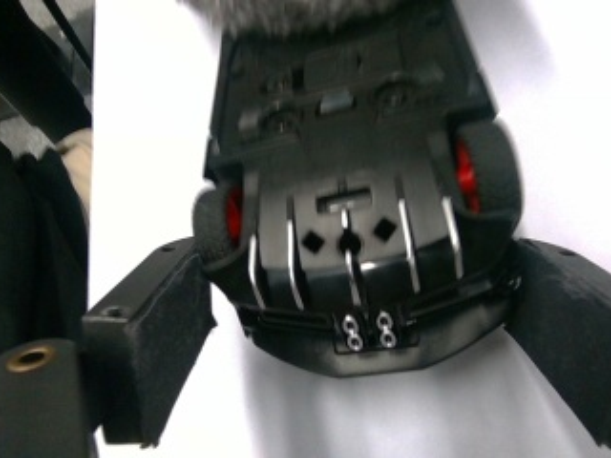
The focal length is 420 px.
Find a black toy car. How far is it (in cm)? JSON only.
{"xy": [356, 216], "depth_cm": 7.5}
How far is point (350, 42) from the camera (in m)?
0.094
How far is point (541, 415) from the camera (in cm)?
9.9
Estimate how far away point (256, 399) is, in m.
0.113
